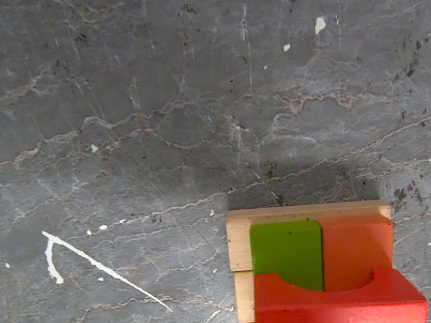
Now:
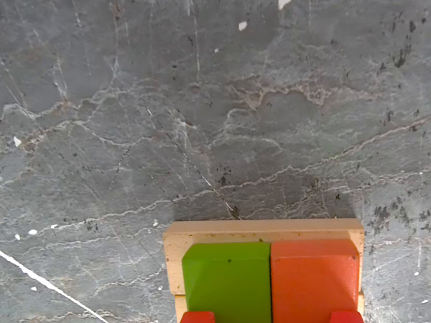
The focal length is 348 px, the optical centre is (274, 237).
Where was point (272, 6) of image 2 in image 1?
[310, 32]
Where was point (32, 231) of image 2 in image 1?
[103, 227]
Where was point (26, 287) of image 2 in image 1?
[94, 278]
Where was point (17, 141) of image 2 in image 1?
[94, 148]
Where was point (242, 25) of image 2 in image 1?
[286, 47]
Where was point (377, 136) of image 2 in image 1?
[394, 131]
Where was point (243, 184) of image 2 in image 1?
[287, 175]
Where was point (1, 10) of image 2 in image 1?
[87, 39]
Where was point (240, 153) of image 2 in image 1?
[284, 150]
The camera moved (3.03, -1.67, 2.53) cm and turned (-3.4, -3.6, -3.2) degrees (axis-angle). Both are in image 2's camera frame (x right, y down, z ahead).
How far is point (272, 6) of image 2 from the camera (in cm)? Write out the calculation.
Same point in image 1: (310, 32)
Lens distortion: small, but non-square pixels can throw off triangulation
Depth by eye ≈ 11.9 cm
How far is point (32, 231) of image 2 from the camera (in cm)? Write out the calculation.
Same point in image 1: (103, 227)
Lens distortion: small
Without the rotation = (103, 227) rotated by (3.4, 3.6, 3.2) degrees = (130, 198)
Shift in x = 130 − 32 = 98 px
Pixels from centre = 130 − 274 = -144 px
Depth = (focal length × move right − pixels from centre × move ahead) ÷ shift = (348 × 3.03 − (-144) × 2.53) ÷ 98 = (1054.44 − (-364.32)) ÷ 98 = 1418.76 ÷ 98 = 14.5 cm
